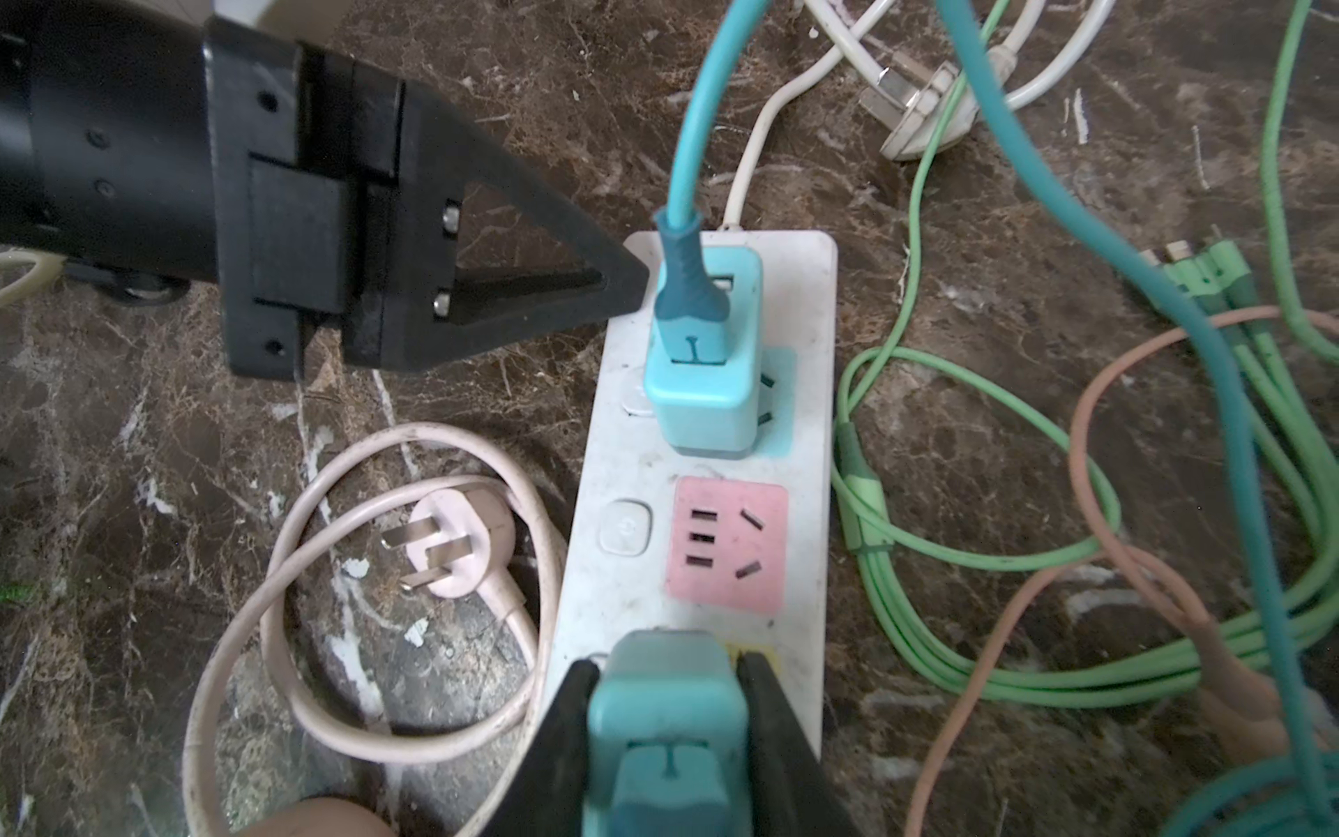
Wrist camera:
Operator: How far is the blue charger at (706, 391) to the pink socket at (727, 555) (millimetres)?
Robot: 55 millimetres
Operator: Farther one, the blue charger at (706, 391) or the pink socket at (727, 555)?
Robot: the pink socket
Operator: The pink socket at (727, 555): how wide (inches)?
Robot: 1.3 inches
